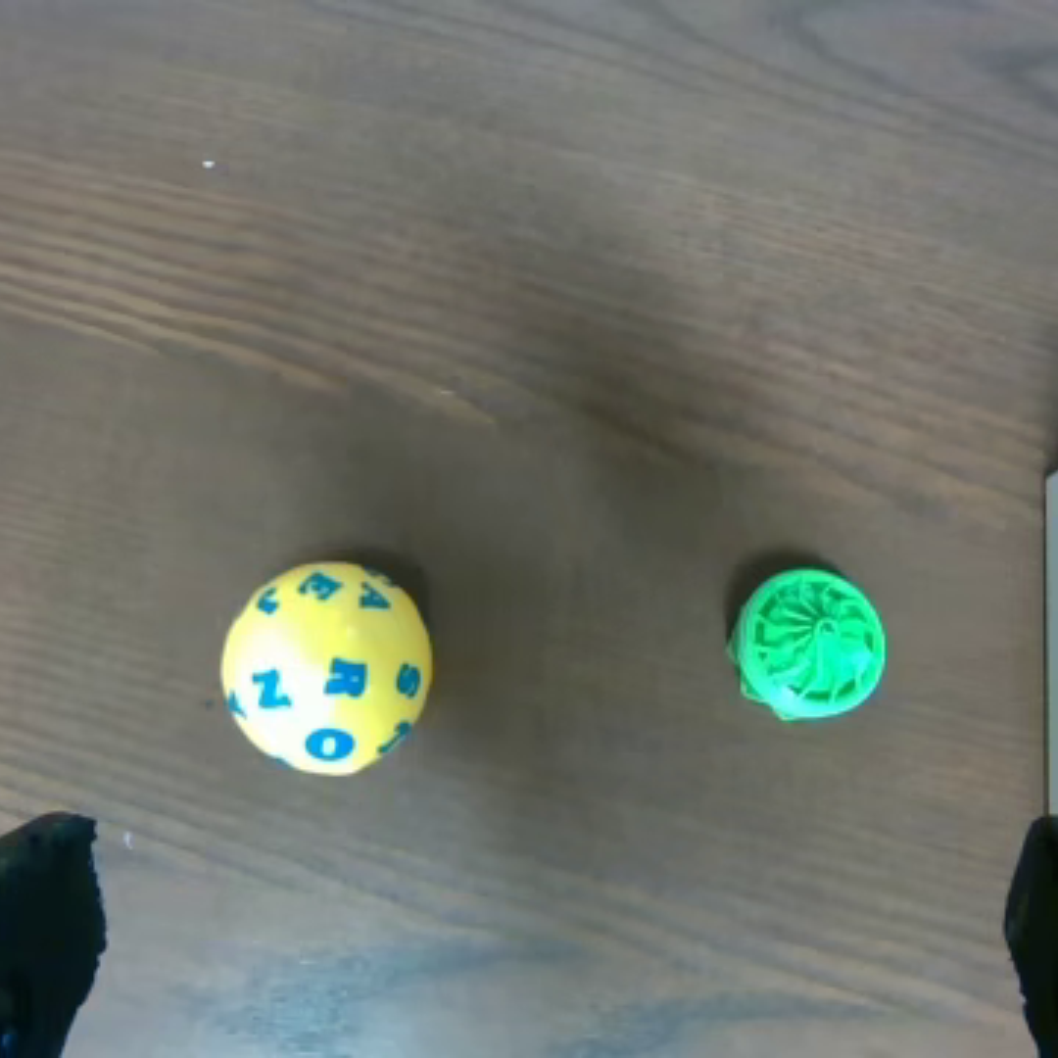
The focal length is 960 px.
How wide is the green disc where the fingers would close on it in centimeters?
5.3
